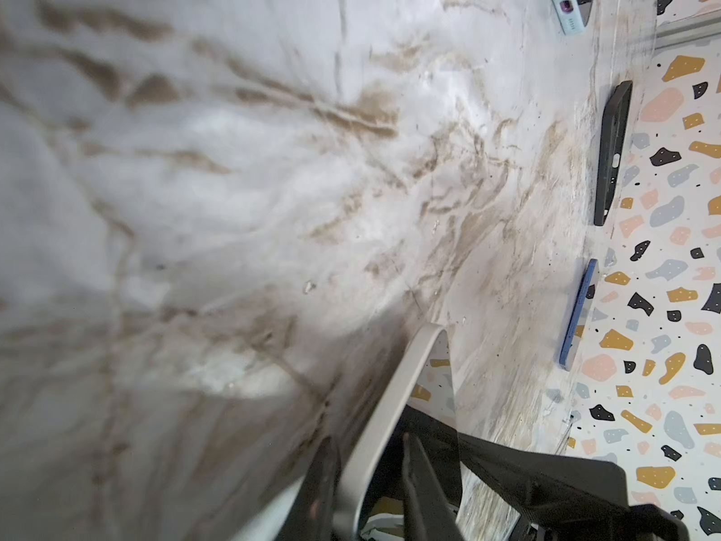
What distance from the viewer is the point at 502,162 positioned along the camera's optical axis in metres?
0.160

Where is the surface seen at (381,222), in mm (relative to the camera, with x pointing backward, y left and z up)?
(-102, -7, 14)

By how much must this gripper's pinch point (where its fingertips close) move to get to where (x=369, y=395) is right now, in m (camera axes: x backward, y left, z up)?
(-0.020, 0.000, 0.011)

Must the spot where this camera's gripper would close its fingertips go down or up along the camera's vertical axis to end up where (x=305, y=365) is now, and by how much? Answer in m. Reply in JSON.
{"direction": "up", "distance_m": 0.029}

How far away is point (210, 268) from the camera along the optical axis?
66 millimetres

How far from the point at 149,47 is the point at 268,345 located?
6.0 centimetres

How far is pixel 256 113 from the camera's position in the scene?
0.223ft

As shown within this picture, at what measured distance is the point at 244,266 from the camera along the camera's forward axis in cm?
7.1

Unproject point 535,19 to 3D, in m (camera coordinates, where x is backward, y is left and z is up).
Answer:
(-0.161, -0.092, 0.122)

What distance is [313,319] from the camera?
8.8 cm

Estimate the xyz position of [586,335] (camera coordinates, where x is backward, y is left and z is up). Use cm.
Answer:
(-64.0, -49.6, -13.4)

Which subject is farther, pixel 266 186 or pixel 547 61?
pixel 547 61

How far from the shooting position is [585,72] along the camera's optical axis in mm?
247

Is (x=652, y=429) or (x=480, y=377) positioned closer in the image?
(x=480, y=377)

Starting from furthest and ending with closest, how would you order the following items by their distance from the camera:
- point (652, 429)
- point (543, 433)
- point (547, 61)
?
point (652, 429)
point (543, 433)
point (547, 61)

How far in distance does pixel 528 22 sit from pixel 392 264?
144mm

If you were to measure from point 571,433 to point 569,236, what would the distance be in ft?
1.895

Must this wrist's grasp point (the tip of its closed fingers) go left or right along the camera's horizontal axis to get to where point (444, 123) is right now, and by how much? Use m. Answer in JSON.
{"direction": "right", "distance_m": 0.029}

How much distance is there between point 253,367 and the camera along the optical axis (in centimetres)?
7.7

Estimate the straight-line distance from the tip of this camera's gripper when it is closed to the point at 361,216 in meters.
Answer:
0.070

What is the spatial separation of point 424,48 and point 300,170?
0.208ft

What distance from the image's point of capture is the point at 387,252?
0.106m

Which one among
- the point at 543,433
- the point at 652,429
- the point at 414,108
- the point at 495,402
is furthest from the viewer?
the point at 652,429

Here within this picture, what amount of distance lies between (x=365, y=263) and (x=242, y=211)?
42 millimetres

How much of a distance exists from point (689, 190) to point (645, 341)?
10.81 inches

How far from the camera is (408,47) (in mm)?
98
